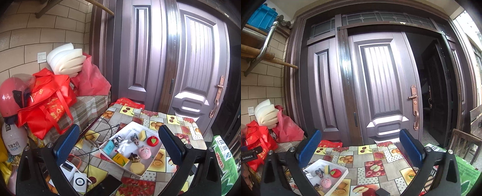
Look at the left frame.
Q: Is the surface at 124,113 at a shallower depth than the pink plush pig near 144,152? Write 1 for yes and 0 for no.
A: 0
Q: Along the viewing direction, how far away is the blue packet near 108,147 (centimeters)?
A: 42.5cm.
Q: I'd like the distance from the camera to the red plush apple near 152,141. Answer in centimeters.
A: 45.8cm.
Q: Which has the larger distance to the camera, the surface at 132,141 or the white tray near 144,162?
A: The surface at 132,141.
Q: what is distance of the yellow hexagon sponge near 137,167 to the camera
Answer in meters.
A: 0.341m.
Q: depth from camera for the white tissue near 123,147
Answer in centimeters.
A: 42.8cm.
